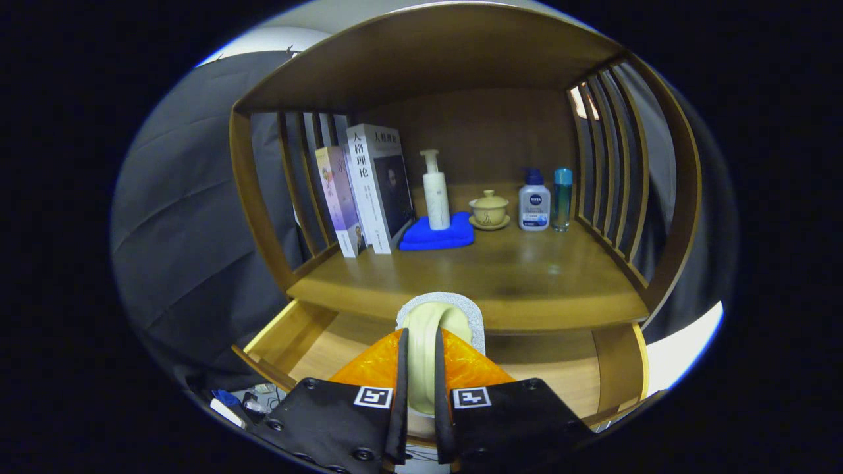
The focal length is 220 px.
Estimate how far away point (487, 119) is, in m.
0.385
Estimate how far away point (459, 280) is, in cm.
28.4
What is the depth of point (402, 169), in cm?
43.9
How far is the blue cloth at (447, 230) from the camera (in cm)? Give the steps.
Real size: about 12.8 cm
Edge pixels: (404, 236), (473, 227)
Size in pixels = sqrt((473 - 404)^2 + (236 - 227)^2) = 70 px
Distance = focal length * real size / size in pixels = 220 * 12.8 / 70 = 40.2 cm
